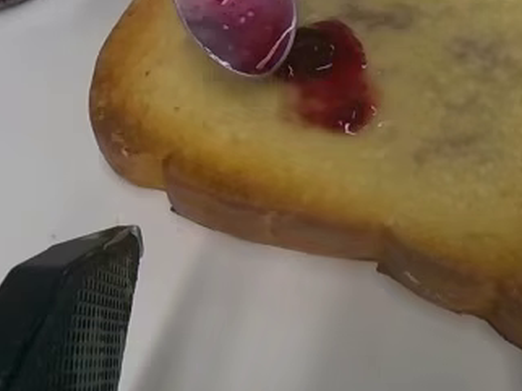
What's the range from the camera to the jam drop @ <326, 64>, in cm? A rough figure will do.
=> approx. 15 cm
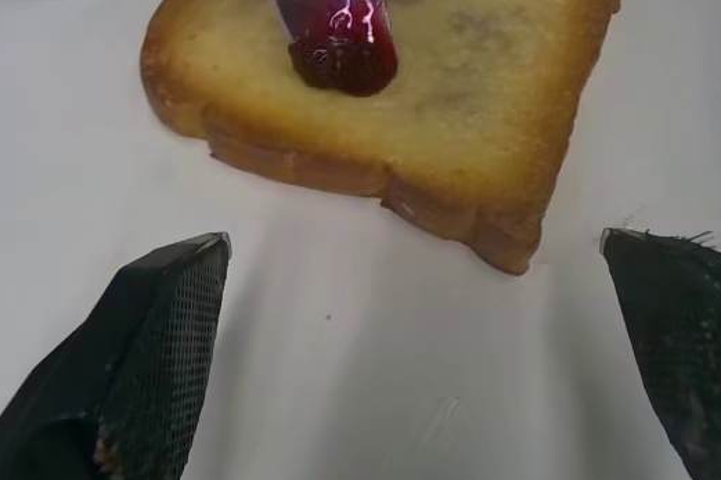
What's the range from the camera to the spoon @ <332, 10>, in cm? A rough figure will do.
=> approx. 13 cm
